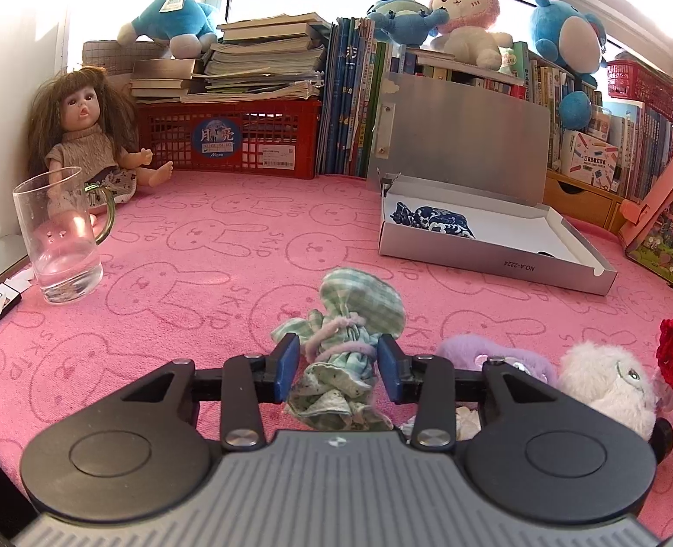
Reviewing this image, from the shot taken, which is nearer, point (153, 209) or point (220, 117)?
point (153, 209)

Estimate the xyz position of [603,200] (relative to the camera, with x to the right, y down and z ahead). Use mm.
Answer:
(538, -145, 476)

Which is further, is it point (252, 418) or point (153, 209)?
point (153, 209)

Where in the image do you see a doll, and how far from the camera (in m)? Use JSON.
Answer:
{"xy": [88, 132], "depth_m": 0.326}

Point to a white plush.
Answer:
(608, 383)

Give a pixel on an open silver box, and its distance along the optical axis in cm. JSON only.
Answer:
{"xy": [490, 258], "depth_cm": 29.6}

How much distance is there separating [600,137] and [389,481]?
0.712m

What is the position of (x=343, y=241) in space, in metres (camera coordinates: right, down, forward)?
(0.007, -0.034, 0.340)

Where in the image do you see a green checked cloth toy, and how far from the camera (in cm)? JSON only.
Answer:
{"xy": [361, 300], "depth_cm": 15.8}

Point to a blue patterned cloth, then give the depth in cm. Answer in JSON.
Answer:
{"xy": [429, 217], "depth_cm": 32.9}

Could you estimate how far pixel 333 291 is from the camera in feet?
0.530

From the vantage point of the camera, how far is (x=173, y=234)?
0.321 metres

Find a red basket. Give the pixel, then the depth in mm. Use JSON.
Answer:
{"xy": [235, 137], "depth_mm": 525}

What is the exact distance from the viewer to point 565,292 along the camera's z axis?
0.293 meters

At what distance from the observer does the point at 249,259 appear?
29.1cm

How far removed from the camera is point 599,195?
0.476 m

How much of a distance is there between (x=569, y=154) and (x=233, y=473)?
0.688 meters

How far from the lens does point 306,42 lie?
1.389 ft

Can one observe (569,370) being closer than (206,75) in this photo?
Yes

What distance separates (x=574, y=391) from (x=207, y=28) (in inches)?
28.33

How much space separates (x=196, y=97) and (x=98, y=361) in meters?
0.418

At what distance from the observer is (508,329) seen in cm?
23.4

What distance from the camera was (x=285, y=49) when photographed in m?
0.433
